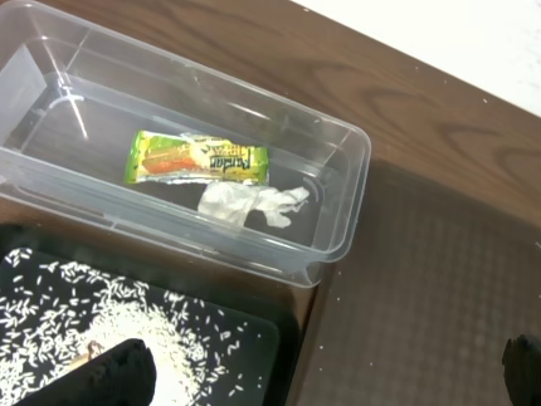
Is the black tray at (3,238) inside 70 centimeters of the manipulator's finger tips?
(A) No (B) Yes
-> B
Quick one: is the snack wrapper at (174,159) leftward of the tool tip?
(A) No (B) Yes
-> B
remaining fingertip advance to the snack wrapper at (174,159)?
(A) 22 centimeters (B) 15 centimeters (C) 10 centimeters (D) 31 centimeters
-> D
